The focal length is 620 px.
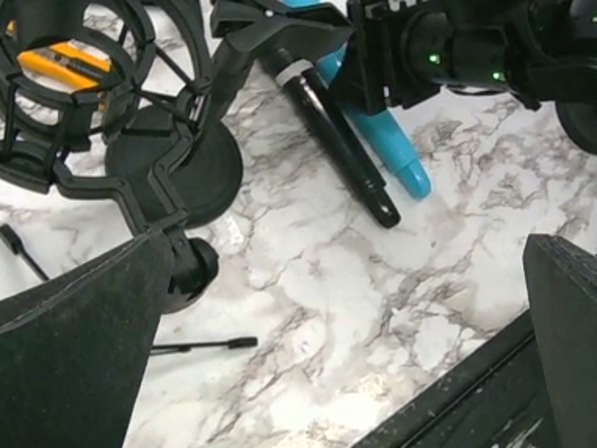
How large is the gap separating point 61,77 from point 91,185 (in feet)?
1.101

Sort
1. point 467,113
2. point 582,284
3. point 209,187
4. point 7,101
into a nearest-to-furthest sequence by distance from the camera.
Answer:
point 582,284 → point 7,101 → point 209,187 → point 467,113

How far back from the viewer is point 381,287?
565 mm

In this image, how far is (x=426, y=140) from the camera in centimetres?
63.8

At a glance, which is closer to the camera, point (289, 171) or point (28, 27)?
point (28, 27)

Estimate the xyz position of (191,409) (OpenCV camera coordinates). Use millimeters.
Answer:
(-76, 135, 476)

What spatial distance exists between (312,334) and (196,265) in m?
0.328

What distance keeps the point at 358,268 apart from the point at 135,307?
43.6 centimetres

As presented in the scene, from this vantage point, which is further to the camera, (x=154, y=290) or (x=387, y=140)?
(x=387, y=140)

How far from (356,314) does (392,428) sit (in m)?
0.100

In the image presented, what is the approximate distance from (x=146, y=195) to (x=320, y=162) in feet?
1.219

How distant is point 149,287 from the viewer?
14.3cm

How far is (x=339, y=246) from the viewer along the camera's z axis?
561mm

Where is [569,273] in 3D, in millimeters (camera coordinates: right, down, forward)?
(52, 10, 112)

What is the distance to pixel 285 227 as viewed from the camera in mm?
548

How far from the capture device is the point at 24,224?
1.548 feet

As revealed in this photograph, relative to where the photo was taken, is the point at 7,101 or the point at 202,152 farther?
the point at 202,152

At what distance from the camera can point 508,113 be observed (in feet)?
2.281

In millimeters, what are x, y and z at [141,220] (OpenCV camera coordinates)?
(-51, -2, 211)

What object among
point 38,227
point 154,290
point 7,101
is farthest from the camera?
point 38,227

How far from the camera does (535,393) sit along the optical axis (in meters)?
0.590

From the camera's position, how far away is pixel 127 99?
0.218 metres

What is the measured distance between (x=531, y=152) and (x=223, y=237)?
386 mm
